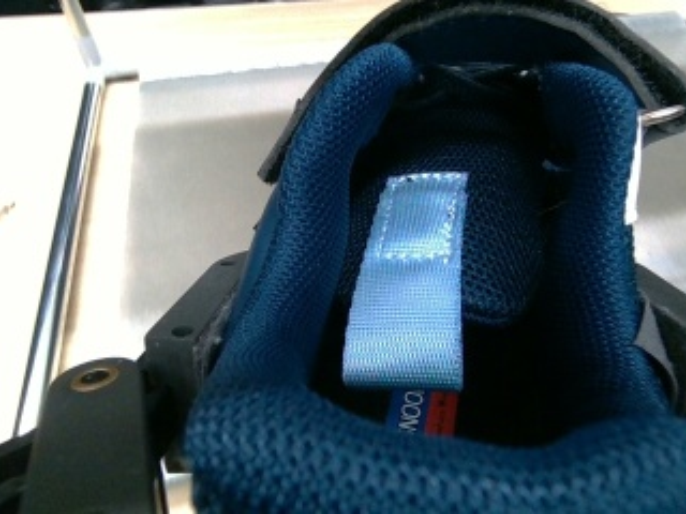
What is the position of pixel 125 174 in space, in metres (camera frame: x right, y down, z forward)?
(-0.111, -0.043, 0.250)

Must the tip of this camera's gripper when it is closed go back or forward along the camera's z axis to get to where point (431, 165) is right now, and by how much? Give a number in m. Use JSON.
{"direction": "back", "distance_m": 0.026}

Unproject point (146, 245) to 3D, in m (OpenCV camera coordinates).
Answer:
(-0.088, -0.005, 0.218)

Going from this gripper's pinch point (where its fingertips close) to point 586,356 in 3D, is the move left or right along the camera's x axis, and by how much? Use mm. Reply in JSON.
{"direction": "right", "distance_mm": 17}

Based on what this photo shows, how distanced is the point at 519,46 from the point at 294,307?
0.060m

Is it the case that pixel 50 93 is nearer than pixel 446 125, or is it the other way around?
pixel 446 125

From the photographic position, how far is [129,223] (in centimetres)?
22.7

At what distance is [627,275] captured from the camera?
2.68 inches

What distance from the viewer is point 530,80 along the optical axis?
0.083m

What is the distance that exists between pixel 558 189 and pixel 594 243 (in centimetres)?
1.5

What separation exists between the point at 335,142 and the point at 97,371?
52 millimetres

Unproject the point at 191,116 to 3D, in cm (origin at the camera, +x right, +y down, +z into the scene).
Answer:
(-8.7, -8.2, 27.9)

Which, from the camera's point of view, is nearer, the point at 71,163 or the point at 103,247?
the point at 103,247

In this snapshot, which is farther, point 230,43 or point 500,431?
point 230,43

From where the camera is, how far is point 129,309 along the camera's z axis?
0.648 ft

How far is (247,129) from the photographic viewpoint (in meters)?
0.271

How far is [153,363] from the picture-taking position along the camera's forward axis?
0.078 metres

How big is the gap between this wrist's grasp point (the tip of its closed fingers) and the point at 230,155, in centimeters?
17.6

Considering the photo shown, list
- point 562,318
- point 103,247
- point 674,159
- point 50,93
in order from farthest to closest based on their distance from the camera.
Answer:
1. point 50,93
2. point 674,159
3. point 103,247
4. point 562,318

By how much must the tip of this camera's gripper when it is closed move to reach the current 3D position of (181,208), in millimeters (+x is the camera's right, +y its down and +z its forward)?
(-97, -31, 120)

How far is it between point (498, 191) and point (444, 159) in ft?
0.039

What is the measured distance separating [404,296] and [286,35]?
314 millimetres

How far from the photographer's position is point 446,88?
88 millimetres

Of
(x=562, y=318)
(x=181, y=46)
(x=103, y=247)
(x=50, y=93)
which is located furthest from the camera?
(x=181, y=46)

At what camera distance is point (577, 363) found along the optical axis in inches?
2.63

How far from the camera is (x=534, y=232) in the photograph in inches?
3.13

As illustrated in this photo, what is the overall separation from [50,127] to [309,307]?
272 millimetres
